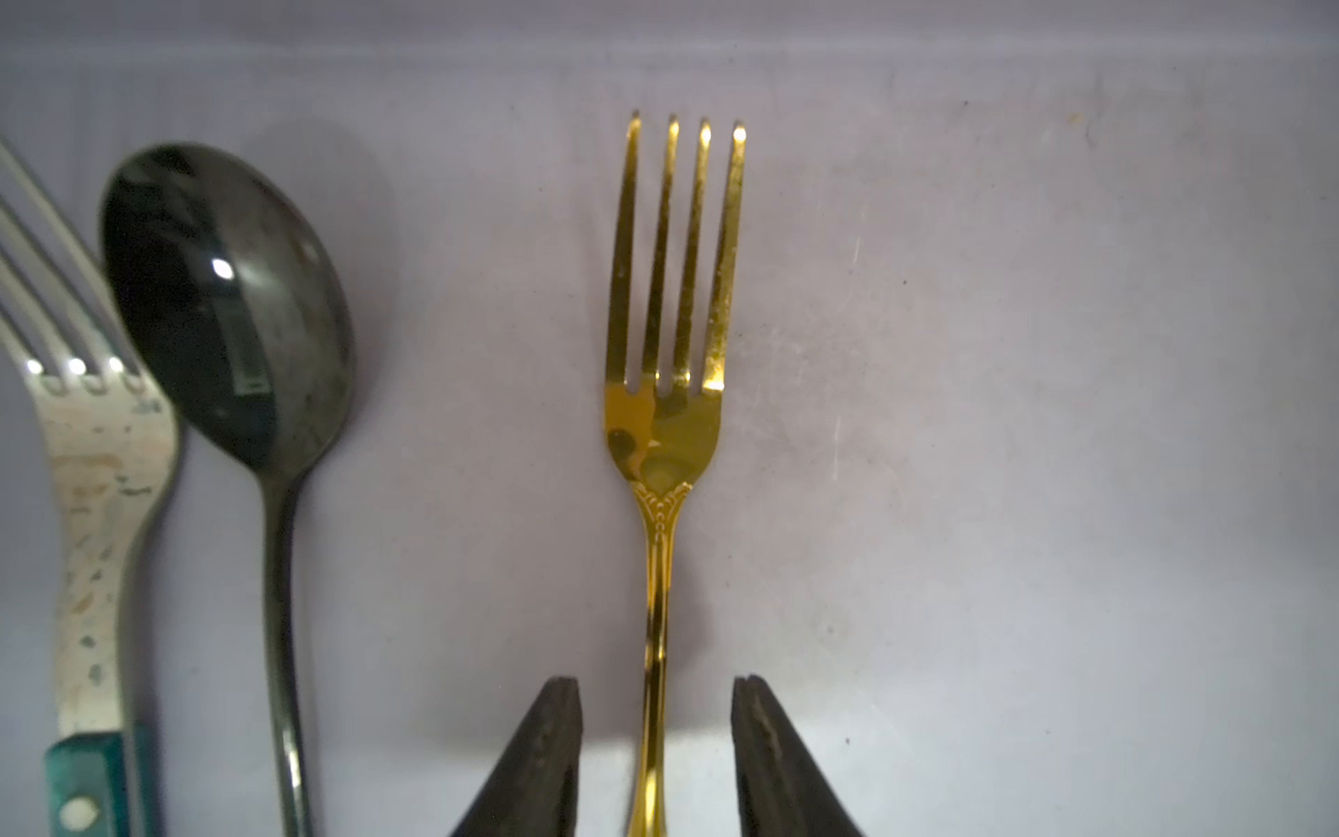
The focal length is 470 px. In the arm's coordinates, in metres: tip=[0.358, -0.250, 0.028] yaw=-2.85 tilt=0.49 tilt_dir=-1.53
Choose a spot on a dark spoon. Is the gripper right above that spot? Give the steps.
Dark spoon: pixel (224, 305)
Going straight down, the gripper lands at: (657, 675)
Gap right in the image ~ -0.075 m
Gap up in the image ~ 0.071 m
Image right, in the arm's axes = (cos(yaw), sin(yaw)) = (cos(-2.85), sin(-2.85)) = (-0.958, -0.287)
Image up, in the arm's axes = (-sin(yaw), cos(yaw)) = (0.287, -0.958)
Move = gap right * image right + gap up * image up = -0.075 * (-0.958, -0.287) + 0.071 * (0.287, -0.958) = (0.092, -0.046) m
New position = tip + move = (0.358, -0.250) + (0.092, -0.046) = (0.450, -0.296) m
Distance to move = sqrt(0.092**2 + (-0.046)**2) = 0.103 m
Lined up (within 0.02 m)? 0.103 >= 0.02, so no
